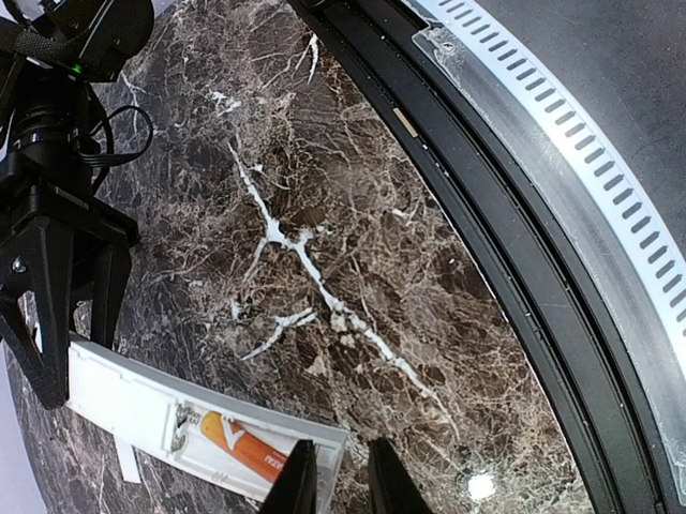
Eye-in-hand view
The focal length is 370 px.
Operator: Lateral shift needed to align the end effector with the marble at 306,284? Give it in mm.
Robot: Around 23 millimetres to the left.
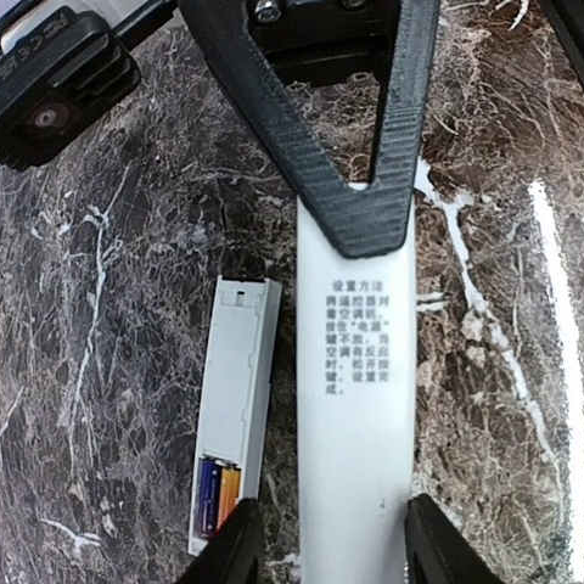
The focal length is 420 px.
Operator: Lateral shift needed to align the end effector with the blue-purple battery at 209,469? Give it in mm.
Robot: Around 60 millimetres to the left.
